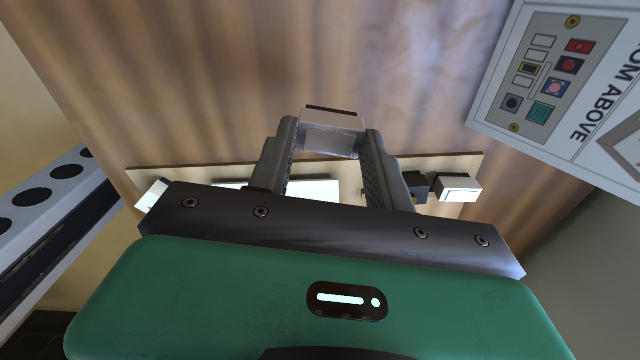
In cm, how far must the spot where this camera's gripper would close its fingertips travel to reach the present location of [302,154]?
14.6

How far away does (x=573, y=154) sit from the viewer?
0.19 meters

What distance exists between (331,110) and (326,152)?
3.4 centimetres

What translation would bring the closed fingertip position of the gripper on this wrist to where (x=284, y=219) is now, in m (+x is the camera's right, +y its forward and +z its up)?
(-0.017, -0.090, -0.042)

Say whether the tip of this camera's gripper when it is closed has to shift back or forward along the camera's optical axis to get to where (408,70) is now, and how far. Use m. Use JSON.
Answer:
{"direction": "forward", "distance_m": 0.075}

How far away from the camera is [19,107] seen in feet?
3.71

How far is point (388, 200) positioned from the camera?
0.348 ft

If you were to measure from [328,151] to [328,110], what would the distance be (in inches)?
1.30

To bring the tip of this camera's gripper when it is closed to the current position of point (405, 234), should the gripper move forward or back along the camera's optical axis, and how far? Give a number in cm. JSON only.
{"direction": "back", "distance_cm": 8.7}

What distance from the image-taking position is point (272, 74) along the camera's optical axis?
0.800ft

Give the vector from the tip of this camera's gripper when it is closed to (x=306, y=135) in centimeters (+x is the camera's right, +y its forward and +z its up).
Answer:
(-1.5, -0.8, -0.1)

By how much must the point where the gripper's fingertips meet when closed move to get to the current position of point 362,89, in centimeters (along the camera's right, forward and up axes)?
(3.8, 8.8, 6.4)

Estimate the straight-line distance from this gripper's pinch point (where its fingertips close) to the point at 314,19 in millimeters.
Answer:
123

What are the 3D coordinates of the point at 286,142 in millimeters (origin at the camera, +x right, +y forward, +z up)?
(-18, 129, 20)

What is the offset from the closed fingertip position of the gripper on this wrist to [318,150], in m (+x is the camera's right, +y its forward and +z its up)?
(-0.008, 0.001, -0.010)

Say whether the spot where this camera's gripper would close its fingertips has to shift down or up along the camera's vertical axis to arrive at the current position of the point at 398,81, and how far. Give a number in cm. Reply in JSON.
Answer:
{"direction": "up", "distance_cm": 7.0}

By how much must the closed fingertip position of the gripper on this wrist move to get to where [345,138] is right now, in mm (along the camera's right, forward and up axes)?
(10, -7, -3)

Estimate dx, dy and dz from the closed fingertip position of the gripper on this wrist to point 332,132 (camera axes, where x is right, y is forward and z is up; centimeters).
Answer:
(0.1, -0.8, 0.1)

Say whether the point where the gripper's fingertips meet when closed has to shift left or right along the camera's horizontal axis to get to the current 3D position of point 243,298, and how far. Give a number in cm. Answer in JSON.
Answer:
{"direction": "left", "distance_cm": 2.3}

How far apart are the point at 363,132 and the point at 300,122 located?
0.04 m
